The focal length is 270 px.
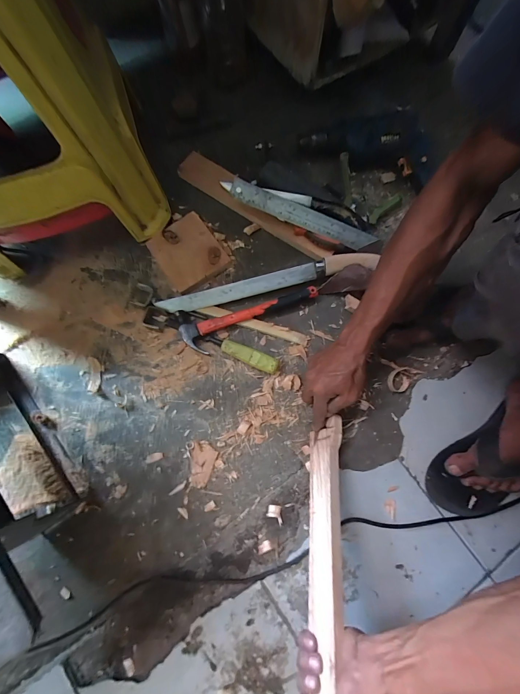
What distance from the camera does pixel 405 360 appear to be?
52.2 centimetres

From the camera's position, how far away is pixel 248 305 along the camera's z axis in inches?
21.12

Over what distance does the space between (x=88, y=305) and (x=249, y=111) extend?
527mm

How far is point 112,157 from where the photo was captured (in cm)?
42.7

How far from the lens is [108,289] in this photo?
54.4 centimetres

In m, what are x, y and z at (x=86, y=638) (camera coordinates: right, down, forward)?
(-0.268, 0.450, 0.406)

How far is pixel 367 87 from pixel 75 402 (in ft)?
3.12

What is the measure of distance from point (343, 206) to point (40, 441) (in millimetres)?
690

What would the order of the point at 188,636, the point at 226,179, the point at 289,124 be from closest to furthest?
the point at 188,636
the point at 226,179
the point at 289,124

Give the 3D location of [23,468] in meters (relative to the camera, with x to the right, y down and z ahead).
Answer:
(-0.393, 0.203, 0.450)

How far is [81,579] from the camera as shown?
0.43 m

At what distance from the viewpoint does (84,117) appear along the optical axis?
374 mm

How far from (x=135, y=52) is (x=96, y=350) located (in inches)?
28.18

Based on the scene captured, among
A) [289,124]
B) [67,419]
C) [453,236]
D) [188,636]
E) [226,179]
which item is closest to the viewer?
[453,236]

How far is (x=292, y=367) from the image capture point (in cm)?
51.2

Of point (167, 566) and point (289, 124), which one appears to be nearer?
point (167, 566)

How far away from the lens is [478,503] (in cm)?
43.6

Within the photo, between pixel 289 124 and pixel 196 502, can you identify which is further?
pixel 289 124

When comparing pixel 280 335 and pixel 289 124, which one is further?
pixel 289 124

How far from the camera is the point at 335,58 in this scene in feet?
1.91

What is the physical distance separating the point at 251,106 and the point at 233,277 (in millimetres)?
372

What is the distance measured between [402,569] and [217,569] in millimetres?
296

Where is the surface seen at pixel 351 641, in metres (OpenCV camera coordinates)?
(0.108, 0.348, 0.309)
